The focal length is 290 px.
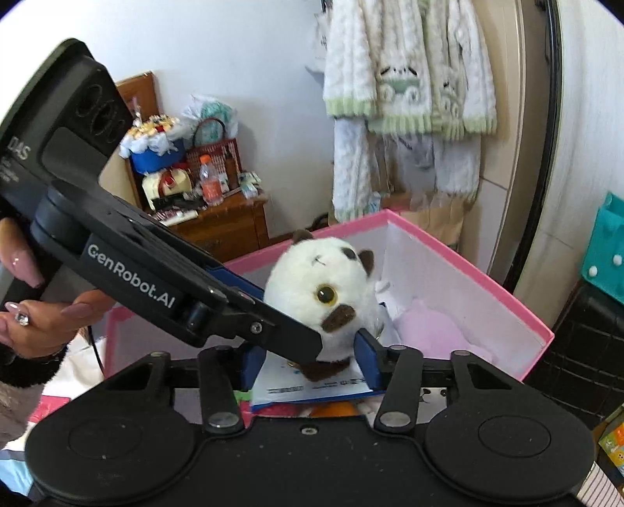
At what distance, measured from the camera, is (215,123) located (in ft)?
3.091

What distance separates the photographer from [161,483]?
37mm

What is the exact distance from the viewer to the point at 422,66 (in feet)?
1.891

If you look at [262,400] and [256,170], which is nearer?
[262,400]

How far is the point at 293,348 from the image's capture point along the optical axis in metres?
0.123

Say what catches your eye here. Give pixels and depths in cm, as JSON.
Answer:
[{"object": "cluttered wooden cabinet", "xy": [218, 222], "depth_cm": 91.8}, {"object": "hanging fleece jacket", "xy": [410, 78], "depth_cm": 58.7}, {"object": "blue-and-white packet", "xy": [312, 390], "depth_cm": 19.1}]

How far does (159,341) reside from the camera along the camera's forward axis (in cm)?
23.4

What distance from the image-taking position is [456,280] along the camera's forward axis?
219 millimetres

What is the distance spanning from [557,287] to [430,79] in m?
0.730

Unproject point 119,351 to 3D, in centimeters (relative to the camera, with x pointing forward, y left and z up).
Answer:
(18.4, 14.6, -6.2)

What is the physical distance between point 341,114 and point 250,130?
634mm

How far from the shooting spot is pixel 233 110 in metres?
0.956

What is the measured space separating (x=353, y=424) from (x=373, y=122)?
0.772 metres

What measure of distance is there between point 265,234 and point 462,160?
29.66 inches

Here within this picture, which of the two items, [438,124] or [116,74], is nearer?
[438,124]

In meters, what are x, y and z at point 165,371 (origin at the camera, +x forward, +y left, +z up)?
(0.083, 0.047, -0.033)

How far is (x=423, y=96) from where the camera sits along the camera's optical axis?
618 millimetres

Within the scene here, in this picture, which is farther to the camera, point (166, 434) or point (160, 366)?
point (160, 366)
